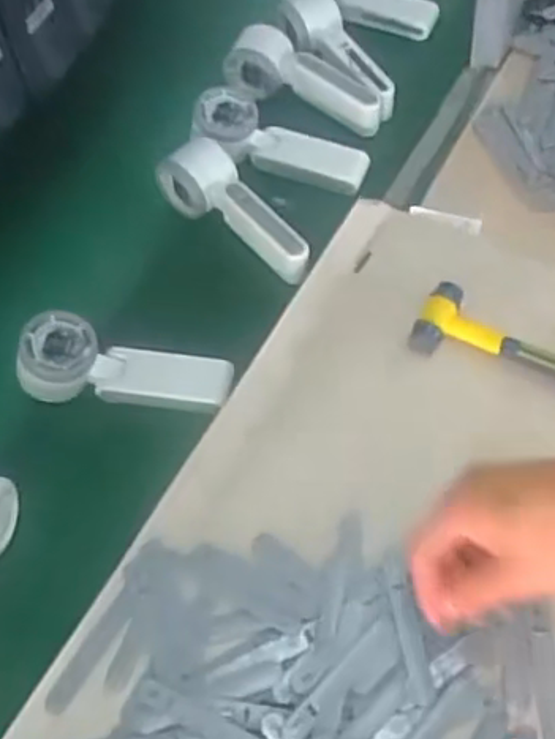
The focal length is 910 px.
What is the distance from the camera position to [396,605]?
613mm

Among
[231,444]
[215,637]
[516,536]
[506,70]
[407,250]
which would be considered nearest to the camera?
[516,536]

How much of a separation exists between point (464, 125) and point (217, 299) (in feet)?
0.99

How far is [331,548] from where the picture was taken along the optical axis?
0.64 meters

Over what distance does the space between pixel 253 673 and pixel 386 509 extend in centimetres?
14.4

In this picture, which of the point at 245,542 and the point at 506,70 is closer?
the point at 245,542

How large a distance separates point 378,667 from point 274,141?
1.569 feet

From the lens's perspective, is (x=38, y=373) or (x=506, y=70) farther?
(x=506, y=70)

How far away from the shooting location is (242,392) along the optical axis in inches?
27.75

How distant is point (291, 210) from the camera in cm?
84.4

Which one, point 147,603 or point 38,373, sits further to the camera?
point 38,373

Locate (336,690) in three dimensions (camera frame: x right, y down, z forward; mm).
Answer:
(37, 198, 580)

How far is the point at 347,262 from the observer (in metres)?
0.77

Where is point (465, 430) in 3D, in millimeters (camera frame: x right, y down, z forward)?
(139, 45, 674)

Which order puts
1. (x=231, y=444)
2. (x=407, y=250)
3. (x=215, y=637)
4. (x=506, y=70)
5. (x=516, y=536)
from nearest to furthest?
(x=516, y=536) → (x=215, y=637) → (x=231, y=444) → (x=407, y=250) → (x=506, y=70)

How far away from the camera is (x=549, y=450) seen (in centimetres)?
65.9

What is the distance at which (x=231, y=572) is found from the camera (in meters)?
0.64

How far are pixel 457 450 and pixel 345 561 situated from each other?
0.383 ft

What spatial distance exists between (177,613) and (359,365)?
0.748 ft

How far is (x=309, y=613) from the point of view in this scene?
2.030ft

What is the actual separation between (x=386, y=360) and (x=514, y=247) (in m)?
0.16

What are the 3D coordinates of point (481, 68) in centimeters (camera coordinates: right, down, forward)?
(20.3, -29.9, 87.8)

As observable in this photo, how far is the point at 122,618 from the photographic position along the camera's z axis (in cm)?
63.2
